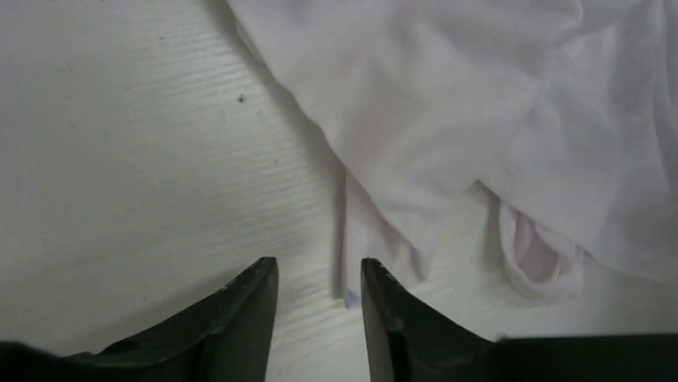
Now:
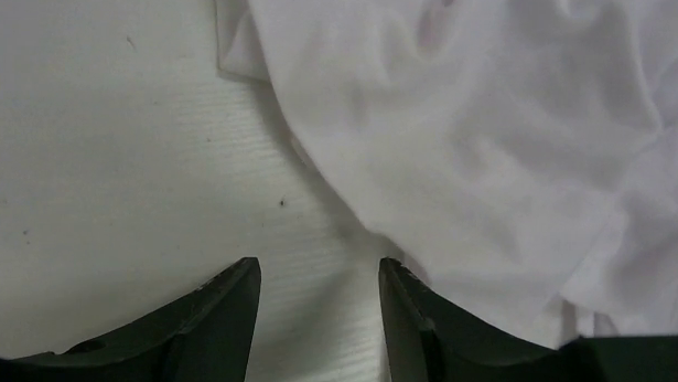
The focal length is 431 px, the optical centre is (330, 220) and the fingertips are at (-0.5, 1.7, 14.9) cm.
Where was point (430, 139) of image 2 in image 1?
[372, 25]
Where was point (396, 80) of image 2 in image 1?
out of view
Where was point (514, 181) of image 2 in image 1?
[447, 67]
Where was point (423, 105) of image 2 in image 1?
out of view
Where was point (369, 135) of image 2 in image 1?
[313, 21]
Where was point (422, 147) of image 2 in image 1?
[365, 34]
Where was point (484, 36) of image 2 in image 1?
out of view
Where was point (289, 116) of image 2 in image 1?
[233, 3]
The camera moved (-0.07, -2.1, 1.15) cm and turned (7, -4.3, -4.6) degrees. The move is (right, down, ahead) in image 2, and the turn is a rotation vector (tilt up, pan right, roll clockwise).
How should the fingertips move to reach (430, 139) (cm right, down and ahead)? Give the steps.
Same point in image 1: (372, 25)
Lens distortion: small
Corrected for the turn = (372, 25) rotated by (-7, 4.3, 4.6) degrees = (415, 89)
Shift in y = 89 - 139 = -50 px
Pixels from centre = 89 - 220 = -131 px
Depth = (focal length · move down - pixels from centre · move ahead) / shift = (431 · (-2.1) - (-131) · 1.15) / (-50) = (-905.1 - (-150.65)) / (-50) = -754.45 / (-50) = 15.1 cm
Right of the camera = (x - centre x) · depth / focal length = (430 - 330) · 15.1 / 431 = 3.5 cm
Down from the camera = (y - centre y) · depth / focal length = (139 - 220) · 15.1 / 431 = -2.8 cm
From the fingertips = (right, down, depth) - fingertips = (3.5, -2.8, 15.1) - (-0.5, 1.7, 14.9) = (4.0, -4.5, 0.2) cm
Between the fingers? no
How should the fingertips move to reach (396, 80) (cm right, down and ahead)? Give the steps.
Same point in image 1: out of view, so can't triangulate
Depth by eye ≈ 15.1 cm
Right of the camera = (x - centre x) · depth / focal length = (396 - 330) · 15.1 / 431 = 2.3 cm
Down from the camera = (y - centre y) · depth / focal length = (80 - 220) · 15.1 / 431 = -4.9 cm
From the fingertips = (right, down, depth) - fingertips = (2.3, -4.9, 15.1) - (-0.5, 1.7, 14.9) = (2.8, -6.6, 0.2) cm
Between the fingers? no
